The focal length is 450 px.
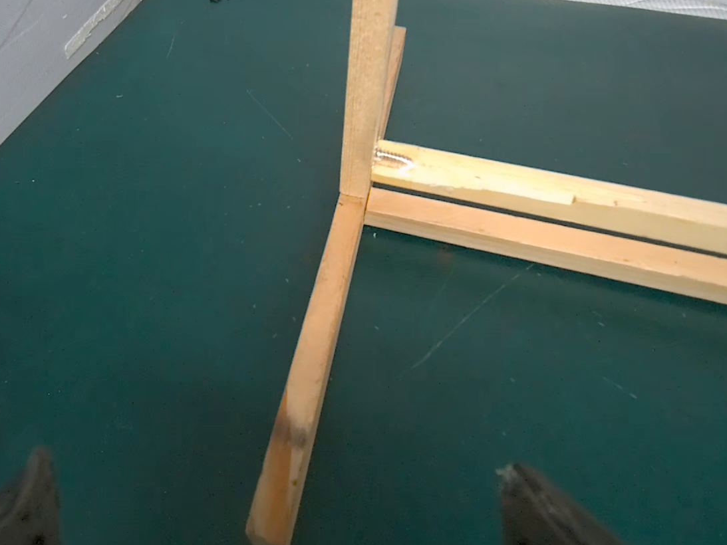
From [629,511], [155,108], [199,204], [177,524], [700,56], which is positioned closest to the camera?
[177,524]

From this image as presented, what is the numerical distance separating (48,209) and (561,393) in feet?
0.797

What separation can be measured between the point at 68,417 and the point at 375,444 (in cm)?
11.2

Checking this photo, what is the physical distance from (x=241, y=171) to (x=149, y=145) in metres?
0.060

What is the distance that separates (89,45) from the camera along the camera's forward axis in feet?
1.065

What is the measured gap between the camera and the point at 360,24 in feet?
0.374

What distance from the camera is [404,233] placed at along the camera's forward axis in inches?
8.50

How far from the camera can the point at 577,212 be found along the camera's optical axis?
191 mm

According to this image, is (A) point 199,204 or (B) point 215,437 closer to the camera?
(B) point 215,437

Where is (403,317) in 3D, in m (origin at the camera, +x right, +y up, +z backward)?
(0.015, -0.017, -0.194)

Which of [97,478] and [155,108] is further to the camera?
[155,108]

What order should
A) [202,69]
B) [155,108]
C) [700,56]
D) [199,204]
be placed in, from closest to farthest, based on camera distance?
[199,204], [155,108], [202,69], [700,56]

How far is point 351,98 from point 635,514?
0.507ft

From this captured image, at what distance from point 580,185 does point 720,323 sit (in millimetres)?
80

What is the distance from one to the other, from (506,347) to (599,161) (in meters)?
0.128

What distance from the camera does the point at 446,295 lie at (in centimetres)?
20.2

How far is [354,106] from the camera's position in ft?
0.471

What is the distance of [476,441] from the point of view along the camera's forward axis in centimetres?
17.2

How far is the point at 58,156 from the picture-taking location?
224 millimetres

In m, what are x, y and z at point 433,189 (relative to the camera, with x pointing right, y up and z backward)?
(0.027, 0.032, -0.188)

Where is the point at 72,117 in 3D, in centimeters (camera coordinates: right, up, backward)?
(-18.0, 9.0, -24.4)

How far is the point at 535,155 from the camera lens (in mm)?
259
